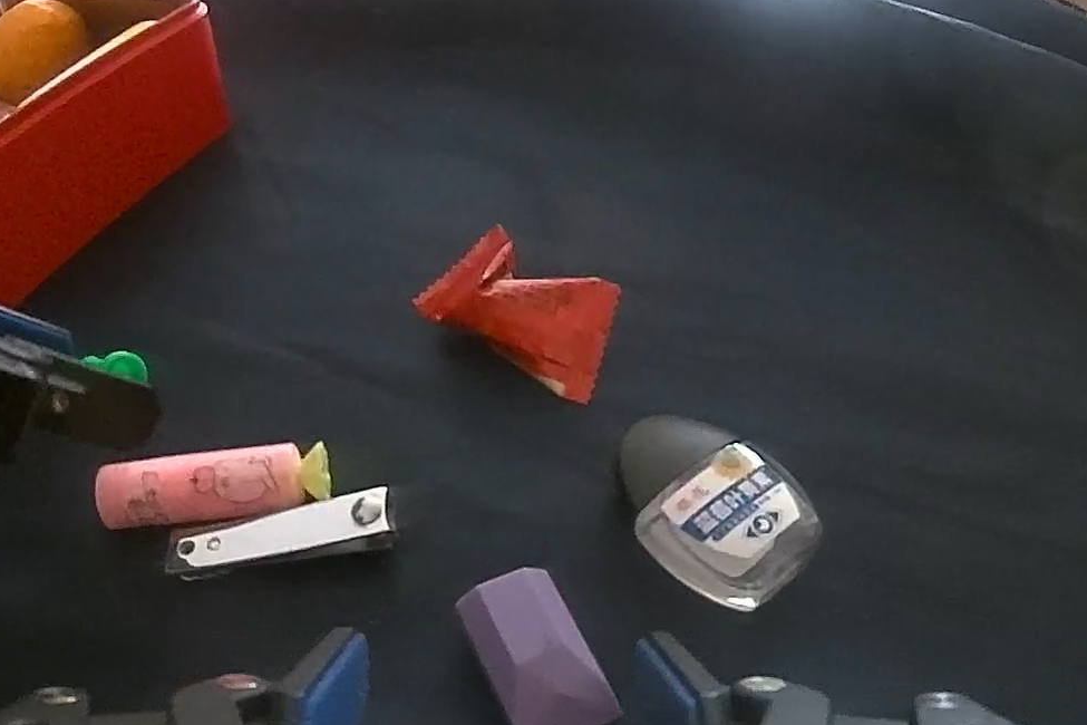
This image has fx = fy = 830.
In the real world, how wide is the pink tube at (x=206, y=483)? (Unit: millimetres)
18 millimetres
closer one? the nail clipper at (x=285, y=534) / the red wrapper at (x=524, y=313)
the nail clipper
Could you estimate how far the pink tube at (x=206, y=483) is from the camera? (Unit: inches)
7.6 inches
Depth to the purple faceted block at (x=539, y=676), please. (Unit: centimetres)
16.1 centimetres
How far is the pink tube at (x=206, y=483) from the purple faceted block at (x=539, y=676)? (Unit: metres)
0.093 metres
